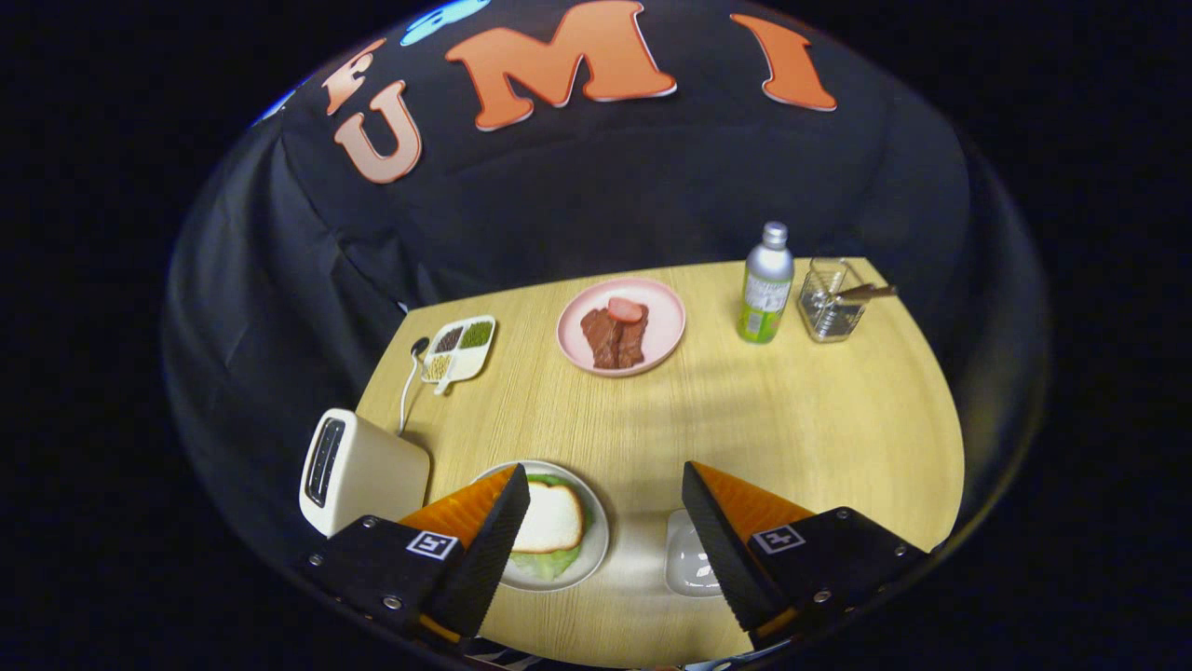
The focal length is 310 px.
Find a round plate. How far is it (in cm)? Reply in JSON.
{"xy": [647, 292], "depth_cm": 54.3}
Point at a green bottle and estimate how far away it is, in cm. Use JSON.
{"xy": [771, 262], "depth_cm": 29.3}
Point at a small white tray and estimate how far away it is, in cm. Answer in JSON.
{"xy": [466, 357], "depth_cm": 53.1}
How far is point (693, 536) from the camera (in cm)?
25.9
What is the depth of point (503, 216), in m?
0.629
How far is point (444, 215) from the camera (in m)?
0.648
